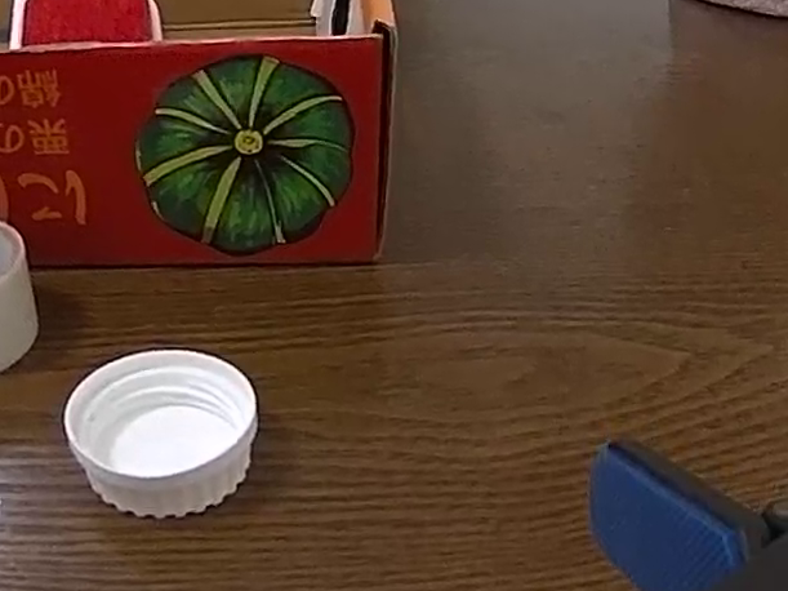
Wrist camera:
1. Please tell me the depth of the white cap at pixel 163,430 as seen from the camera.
It's roughly 20 centimeters from the lens.
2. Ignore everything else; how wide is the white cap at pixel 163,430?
I'd say 4 centimeters.
